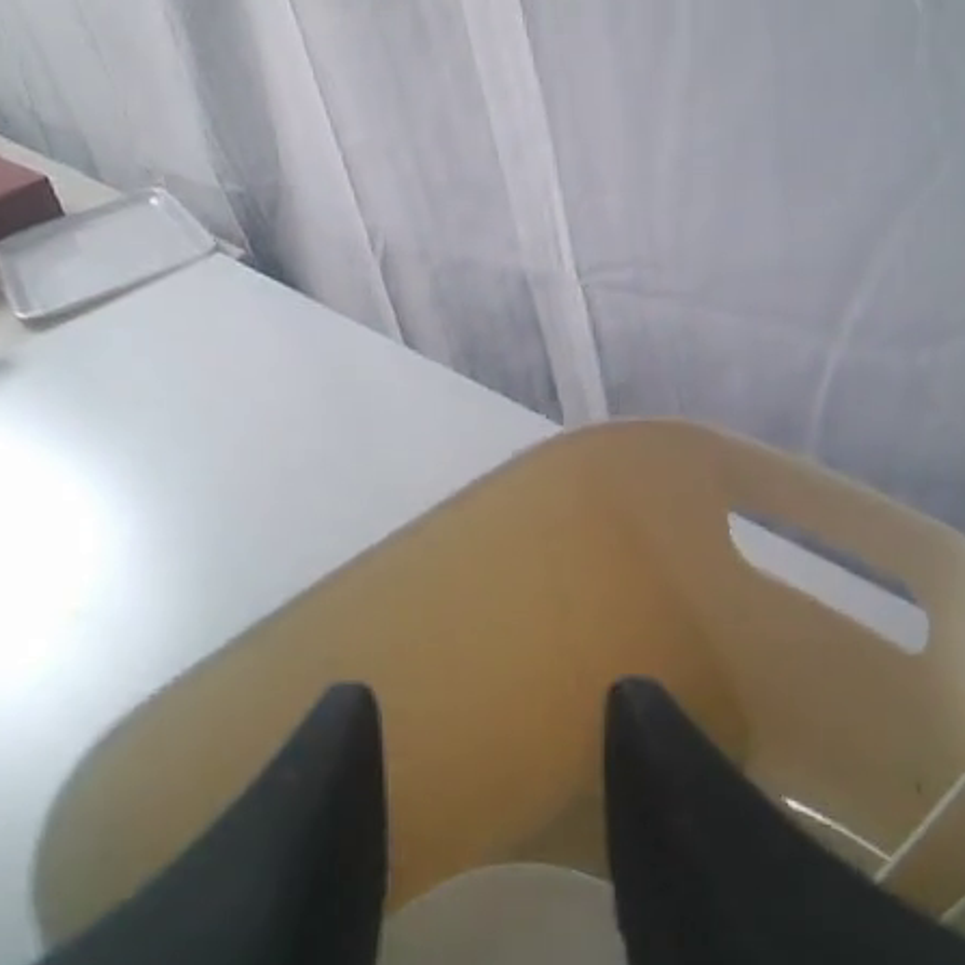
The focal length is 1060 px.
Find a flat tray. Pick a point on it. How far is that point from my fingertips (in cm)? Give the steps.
Where the fingertips would meet: pixel (469, 755), depth ≈ 12.0 cm
Flat tray: pixel (100, 257), depth ≈ 99.9 cm
Ahead = object depth − fingertip depth = 99.9 − 12.0 = 87.9 cm
Right of the fingertips ≈ -34.9 cm
Down from the fingertips ≈ -23.3 cm
Straight-line distance = √(ahead² + right² + down²) = √(87.9² + (-34.9)² + (-23.3)²) = 97.4 cm
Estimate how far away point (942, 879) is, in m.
0.244
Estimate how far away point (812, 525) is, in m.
0.325
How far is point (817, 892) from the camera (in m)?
0.078
